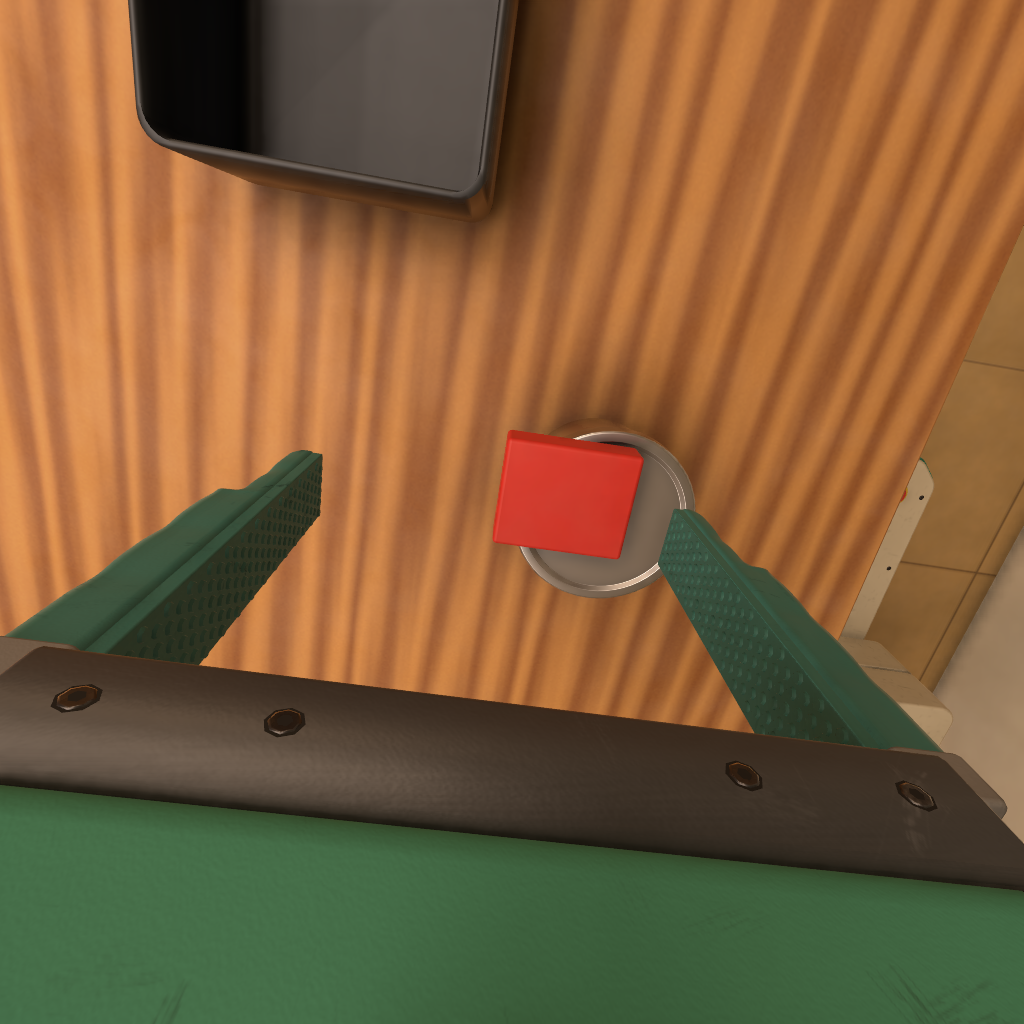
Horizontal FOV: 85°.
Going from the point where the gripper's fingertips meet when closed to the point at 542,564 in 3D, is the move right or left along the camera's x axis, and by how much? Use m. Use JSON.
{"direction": "right", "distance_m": 0.021}

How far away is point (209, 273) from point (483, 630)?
25.1cm

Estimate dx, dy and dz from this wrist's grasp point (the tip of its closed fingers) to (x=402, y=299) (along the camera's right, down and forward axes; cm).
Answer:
(-5.1, -10.8, 7.8)

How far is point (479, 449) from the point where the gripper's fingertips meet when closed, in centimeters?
11.4

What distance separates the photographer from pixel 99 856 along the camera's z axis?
1.94 inches

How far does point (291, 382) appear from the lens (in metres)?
0.301

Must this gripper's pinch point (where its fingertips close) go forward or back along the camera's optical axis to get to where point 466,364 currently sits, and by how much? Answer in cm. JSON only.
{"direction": "forward", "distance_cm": 9.0}

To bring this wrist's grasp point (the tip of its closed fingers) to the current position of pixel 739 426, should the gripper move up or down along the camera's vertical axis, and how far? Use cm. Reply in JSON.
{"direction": "up", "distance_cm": 4.7}

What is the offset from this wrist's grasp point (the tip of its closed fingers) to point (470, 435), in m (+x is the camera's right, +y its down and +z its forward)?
(-0.018, -0.042, 0.105)

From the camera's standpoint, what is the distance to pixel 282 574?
0.345 metres

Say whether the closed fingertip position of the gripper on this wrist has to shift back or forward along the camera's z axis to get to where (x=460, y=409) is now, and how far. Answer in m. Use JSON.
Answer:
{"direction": "forward", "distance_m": 0.099}

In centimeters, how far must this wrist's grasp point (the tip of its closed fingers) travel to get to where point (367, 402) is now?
13.6

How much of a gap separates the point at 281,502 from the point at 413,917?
131 millimetres

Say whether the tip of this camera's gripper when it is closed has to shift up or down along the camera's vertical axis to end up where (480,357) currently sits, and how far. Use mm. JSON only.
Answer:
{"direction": "up", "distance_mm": 82}

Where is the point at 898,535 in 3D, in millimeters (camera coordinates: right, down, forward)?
(712, 43, 1030)

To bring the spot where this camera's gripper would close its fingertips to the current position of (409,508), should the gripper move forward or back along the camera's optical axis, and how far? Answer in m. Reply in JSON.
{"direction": "forward", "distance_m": 0.121}

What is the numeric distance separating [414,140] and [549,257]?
80 mm

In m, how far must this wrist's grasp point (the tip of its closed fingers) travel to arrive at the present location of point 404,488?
0.130

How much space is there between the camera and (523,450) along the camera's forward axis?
23.9cm

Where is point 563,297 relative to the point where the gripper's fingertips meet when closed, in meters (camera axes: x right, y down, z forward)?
(0.032, -0.109, 0.078)
